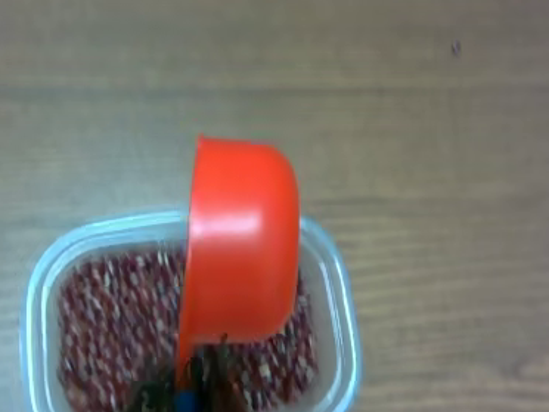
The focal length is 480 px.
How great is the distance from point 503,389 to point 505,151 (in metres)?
0.17

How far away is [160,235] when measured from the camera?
9.19 inches

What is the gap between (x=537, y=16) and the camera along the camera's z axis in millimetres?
426

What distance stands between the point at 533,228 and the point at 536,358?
0.09 meters

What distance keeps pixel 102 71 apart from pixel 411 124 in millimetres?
224

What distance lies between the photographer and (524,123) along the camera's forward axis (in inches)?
15.51

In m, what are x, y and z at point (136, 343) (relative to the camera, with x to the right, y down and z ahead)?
(-0.071, 0.071, 0.238)

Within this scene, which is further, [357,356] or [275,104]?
[275,104]

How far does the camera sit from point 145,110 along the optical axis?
32.0 cm

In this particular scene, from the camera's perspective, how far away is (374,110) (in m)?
0.36

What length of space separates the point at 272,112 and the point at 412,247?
133mm

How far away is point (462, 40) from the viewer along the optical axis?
0.40 m

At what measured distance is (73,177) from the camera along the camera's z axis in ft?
0.97

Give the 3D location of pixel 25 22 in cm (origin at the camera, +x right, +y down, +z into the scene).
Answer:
(-17.3, -12.8, 31.4)

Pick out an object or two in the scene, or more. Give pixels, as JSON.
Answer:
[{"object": "orange scoop", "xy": [239, 237]}, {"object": "clear tub", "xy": [340, 324]}]

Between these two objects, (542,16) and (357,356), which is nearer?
(357,356)

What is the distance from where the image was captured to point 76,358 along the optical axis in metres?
0.23

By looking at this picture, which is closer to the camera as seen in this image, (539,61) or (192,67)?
(192,67)
